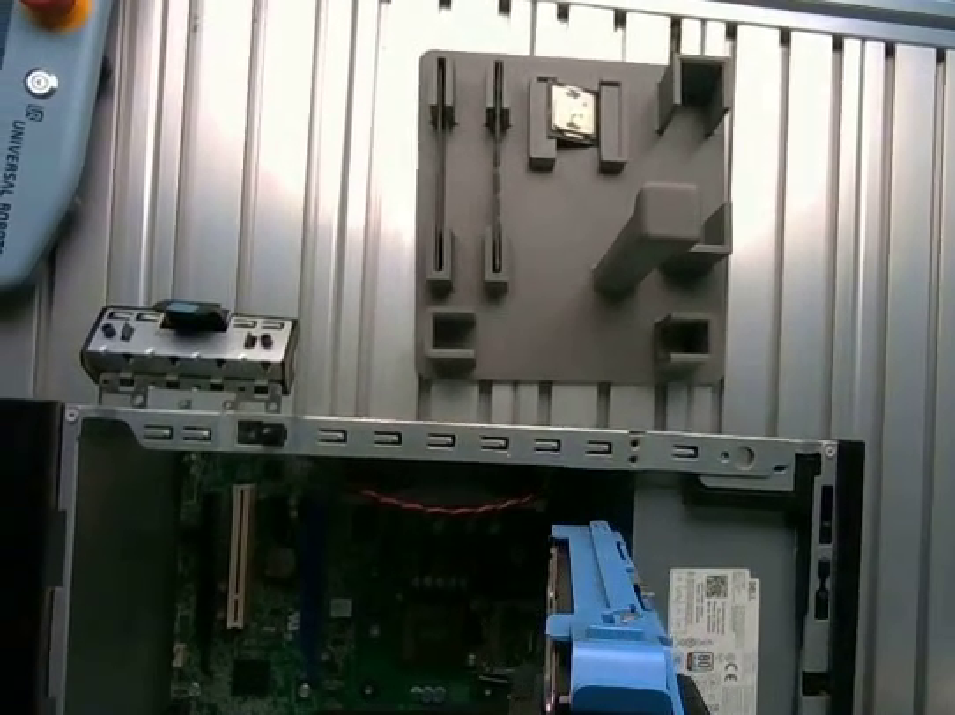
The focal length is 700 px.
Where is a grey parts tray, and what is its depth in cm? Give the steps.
Pixel: (573, 242)
Endpoints: (572, 380), (575, 60)
Apparent size = sqrt((575 - 572)^2 + (380 - 60)^2) = 320 px
Real size: about 21.6 cm
Depth = focal length * real size / apparent size = 700 * 21.6 / 320 = 47.3 cm
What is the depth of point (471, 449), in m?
0.289
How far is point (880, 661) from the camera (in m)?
0.493
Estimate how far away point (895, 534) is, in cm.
49.6
